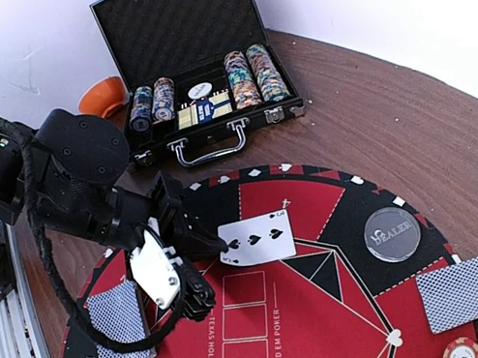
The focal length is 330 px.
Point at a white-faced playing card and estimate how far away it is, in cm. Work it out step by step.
Pixel: (260, 239)
Edge pixels: (229, 247), (291, 232)
Span in the image = √((291 - 229)² + (247 - 232)²) = 64 px
Actual span ≈ 7.2 cm
Distance = focal length × actual span / span in the image = 330 × 7.2 / 64 = 37.1 cm
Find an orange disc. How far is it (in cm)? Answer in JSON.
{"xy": [104, 99], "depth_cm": 62.5}
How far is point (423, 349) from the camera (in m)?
0.24
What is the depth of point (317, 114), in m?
0.45
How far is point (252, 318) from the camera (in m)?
0.32
